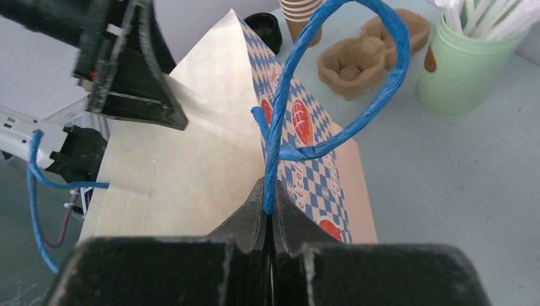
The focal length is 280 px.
distance to the surface at (188,153) minus distance to the surface at (219,46) (m) = 0.05
the surface at (127,68) vs the surface at (516,213) nearer camera = surface at (127,68)
the surface at (197,39) depth from viewpoint (m) = 0.75
sensor-to-surface at (472,77) distance (m) = 0.40
Euclidean distance the surface at (516,213) to the surface at (197,39) (m) = 0.77
the surface at (93,78) depth (from camera) (m) = 0.21
